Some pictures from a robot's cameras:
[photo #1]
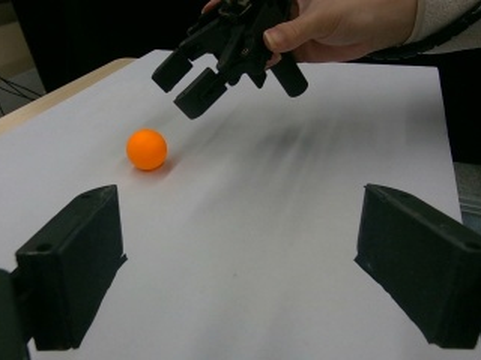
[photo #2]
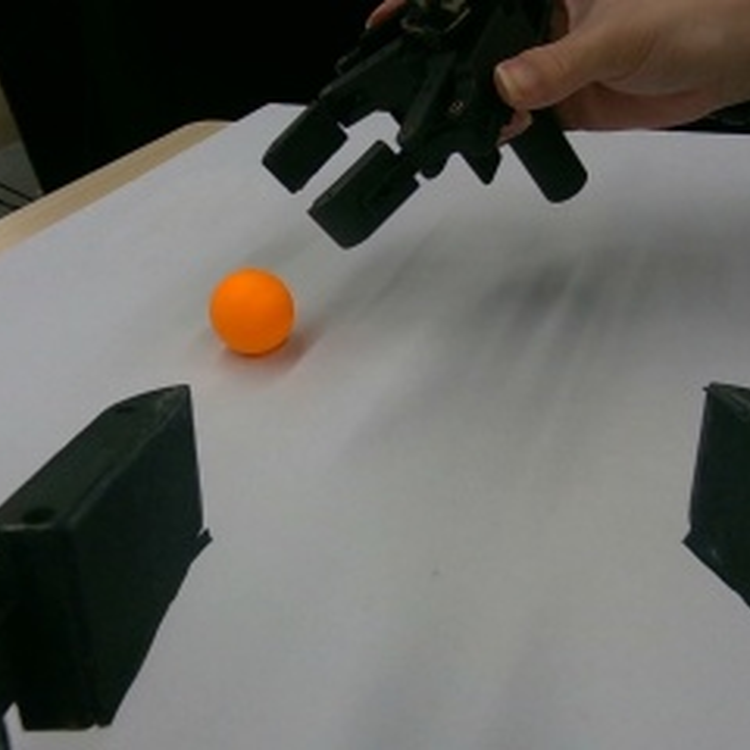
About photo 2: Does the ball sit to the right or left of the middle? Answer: left
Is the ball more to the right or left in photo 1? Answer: left
